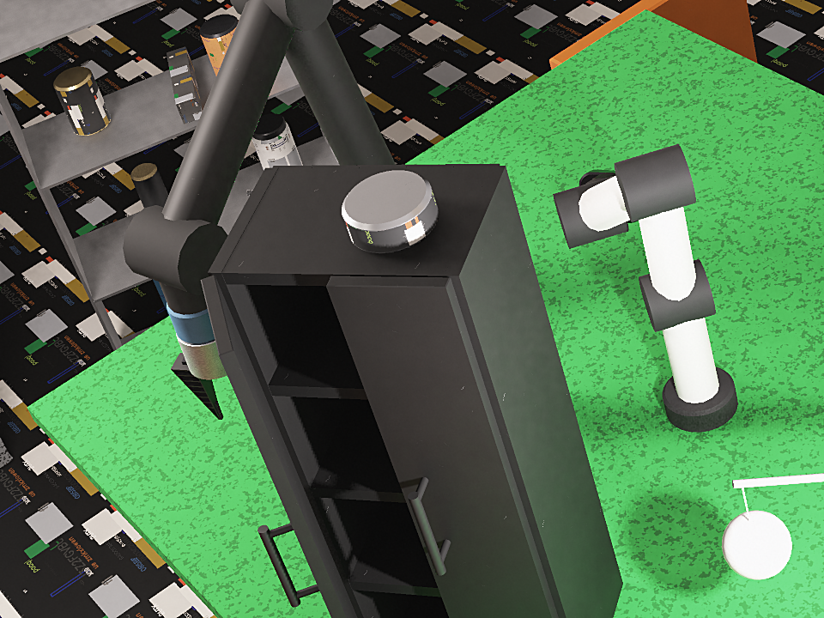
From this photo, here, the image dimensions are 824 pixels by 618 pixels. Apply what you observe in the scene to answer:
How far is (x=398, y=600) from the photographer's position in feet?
7.421

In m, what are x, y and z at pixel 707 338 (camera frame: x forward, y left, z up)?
(2.341, -0.345, -0.035)

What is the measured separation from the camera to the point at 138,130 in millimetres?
3679

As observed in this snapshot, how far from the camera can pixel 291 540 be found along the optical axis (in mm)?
2433

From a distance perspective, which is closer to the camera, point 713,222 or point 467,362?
point 467,362

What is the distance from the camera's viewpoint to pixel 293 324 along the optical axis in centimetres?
200.2

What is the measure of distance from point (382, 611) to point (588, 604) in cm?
23.8

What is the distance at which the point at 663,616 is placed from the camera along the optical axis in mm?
2199

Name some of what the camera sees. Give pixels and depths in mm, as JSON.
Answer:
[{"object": "can", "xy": [390, 211], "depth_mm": 1806}]

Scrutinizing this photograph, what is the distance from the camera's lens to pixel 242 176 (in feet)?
13.031

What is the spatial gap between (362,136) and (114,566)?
1.463 m

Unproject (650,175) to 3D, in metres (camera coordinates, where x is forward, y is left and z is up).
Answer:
(2.134, -0.253, 0.142)

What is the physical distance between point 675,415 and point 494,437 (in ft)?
1.831

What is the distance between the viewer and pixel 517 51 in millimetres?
4564

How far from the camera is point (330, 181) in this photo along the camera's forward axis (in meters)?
1.925

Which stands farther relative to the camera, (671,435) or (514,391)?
(671,435)

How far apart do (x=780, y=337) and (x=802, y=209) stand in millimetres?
246
